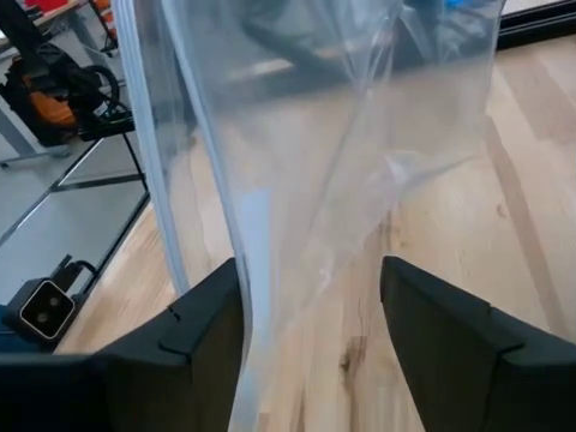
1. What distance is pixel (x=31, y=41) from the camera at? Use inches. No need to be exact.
26
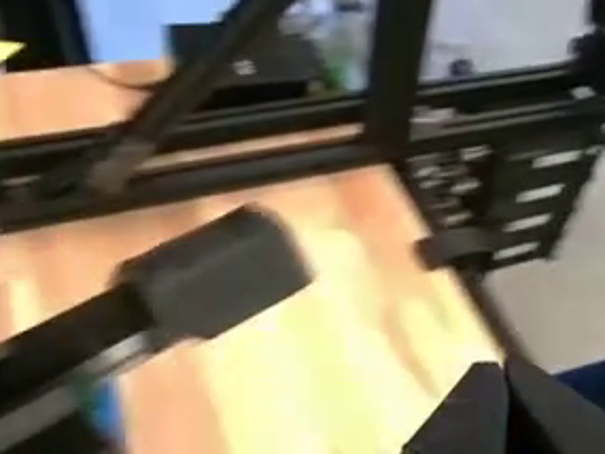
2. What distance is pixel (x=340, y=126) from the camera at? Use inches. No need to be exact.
23
